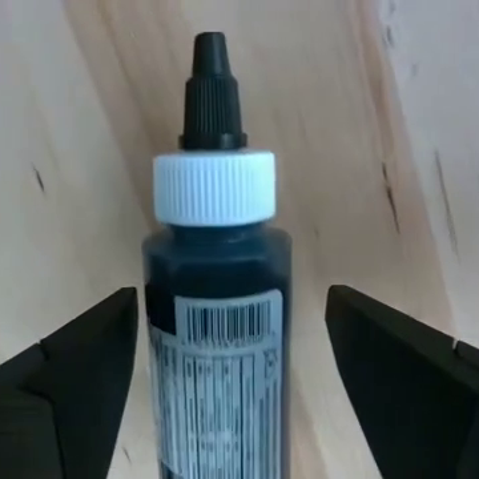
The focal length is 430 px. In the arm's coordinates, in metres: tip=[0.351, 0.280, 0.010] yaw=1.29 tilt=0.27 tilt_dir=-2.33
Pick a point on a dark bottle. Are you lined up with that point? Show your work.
Dark bottle: pixel (214, 359)
Where the gripper would land: (243, 309)
Error right in the picture ≈ -0.002 m
Error up in the picture ≈ -0.003 m
Picture right, in the arm's axes = (cos(yaw), sin(yaw)) = (cos(1.29), sin(1.29)) = (0.277, 0.961)
Picture up, in the arm's axes = (-sin(yaw), cos(yaw)) = (-0.961, 0.277)
Move = error right × picture right + error up × picture up = -0.002 × (0.277, 0.961) + (-0.003) × (-0.961, 0.277) = (0.002, -0.003) m
Target = tip + move = (0.351, 0.280) + (0.002, -0.003) = (0.353, 0.277) m
Length of the move = √(0.002² + (-0.003)²) = 0.004 m
Lined up (within 0.02 m)? 0.004 < 0.02, so yes
